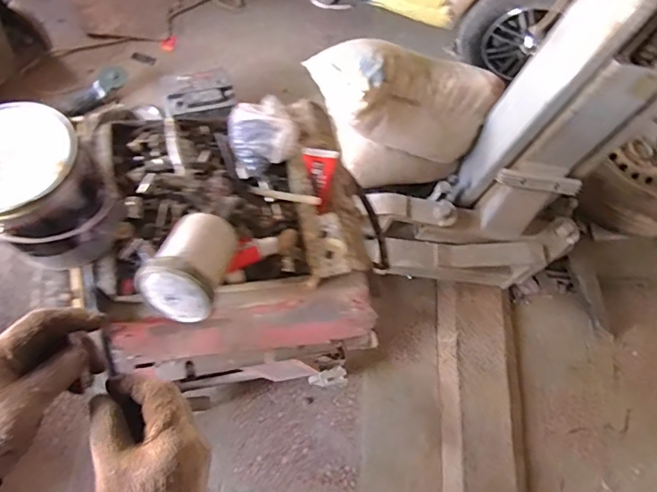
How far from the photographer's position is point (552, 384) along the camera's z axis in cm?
171.6

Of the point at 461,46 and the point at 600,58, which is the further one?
the point at 461,46

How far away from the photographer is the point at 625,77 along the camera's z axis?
1194 mm

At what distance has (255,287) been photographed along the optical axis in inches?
28.90

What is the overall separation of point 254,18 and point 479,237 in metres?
1.341

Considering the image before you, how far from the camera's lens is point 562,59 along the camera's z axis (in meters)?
1.249

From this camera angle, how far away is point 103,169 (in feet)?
2.509

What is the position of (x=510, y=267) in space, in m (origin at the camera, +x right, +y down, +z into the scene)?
(0.579, 0.070, 1.677)

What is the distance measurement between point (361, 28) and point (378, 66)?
921mm

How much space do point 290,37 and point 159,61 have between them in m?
0.591

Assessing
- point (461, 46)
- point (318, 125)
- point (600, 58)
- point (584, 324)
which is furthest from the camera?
point (461, 46)

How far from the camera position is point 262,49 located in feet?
7.297

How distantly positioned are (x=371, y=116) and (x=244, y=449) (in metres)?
1.016

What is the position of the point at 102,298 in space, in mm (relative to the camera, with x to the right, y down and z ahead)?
(-313, 72, 675)

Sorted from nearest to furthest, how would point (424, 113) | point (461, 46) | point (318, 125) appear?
point (318, 125) < point (424, 113) < point (461, 46)

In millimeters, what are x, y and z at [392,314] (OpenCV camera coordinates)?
(207, 225, 1686)

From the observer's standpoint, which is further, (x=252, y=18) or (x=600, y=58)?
(x=252, y=18)

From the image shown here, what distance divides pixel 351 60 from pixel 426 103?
0.824 ft

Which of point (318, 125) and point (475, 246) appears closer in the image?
point (318, 125)

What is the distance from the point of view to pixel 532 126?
54.12 inches

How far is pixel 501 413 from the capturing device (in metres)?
1.612

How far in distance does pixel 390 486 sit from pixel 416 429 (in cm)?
18.7

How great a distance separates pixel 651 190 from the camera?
1.882 metres
